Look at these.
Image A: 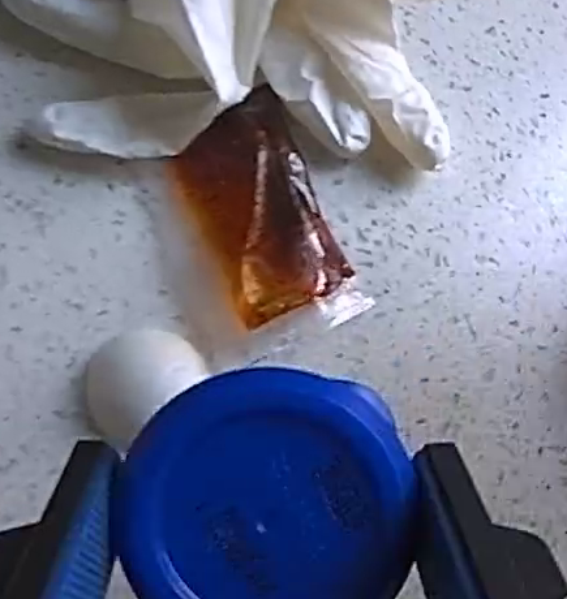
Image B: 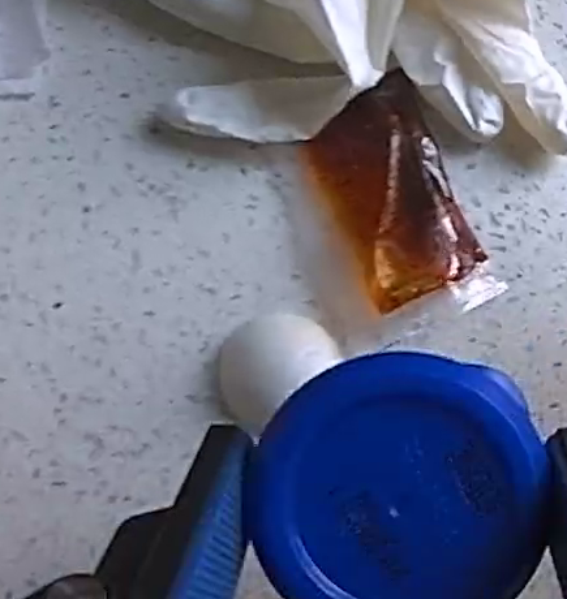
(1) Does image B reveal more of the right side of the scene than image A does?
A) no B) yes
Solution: A
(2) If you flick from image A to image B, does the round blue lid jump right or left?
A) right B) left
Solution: A
